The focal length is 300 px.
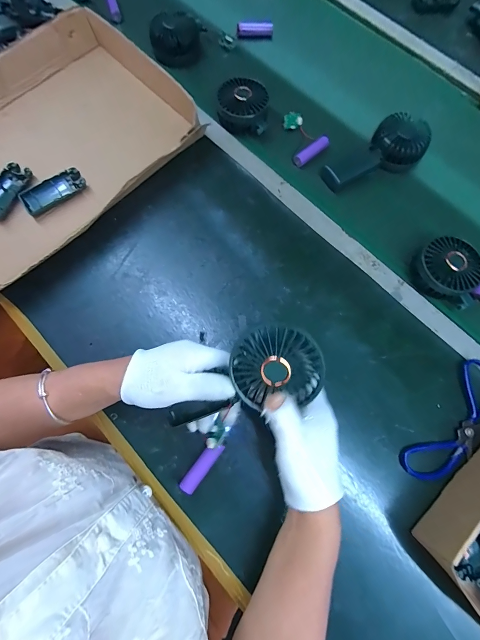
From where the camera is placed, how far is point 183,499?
0.354 m

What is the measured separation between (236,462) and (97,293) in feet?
0.971

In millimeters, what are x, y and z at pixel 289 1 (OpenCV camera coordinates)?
(102, -664, 623)

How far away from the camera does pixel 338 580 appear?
0.340 metres

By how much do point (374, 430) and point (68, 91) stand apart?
0.761 m

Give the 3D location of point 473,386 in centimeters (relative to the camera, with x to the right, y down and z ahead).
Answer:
(30.0, 8.5, 38.4)

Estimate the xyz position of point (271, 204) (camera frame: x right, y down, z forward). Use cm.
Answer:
(4.8, -17.4, 45.2)

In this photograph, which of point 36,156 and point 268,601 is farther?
point 36,156

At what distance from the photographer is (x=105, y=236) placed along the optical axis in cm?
45.1

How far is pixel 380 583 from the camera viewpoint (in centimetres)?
33.3

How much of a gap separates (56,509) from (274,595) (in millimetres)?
214

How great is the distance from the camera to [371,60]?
0.589 metres

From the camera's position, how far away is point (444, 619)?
1.055 ft

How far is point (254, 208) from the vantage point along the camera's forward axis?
1.482 feet

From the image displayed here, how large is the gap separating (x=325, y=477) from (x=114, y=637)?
18.8cm

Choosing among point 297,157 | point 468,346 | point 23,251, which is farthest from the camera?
point 23,251

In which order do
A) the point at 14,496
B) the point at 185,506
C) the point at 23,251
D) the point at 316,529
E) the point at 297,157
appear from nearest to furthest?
the point at 14,496
the point at 316,529
the point at 185,506
the point at 297,157
the point at 23,251

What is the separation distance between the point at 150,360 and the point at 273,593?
0.249 metres

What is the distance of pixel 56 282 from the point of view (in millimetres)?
428

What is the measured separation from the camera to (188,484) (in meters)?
0.349

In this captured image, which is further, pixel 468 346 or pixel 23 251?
pixel 23 251

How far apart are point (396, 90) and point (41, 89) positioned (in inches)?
25.88

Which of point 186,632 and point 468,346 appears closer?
point 186,632
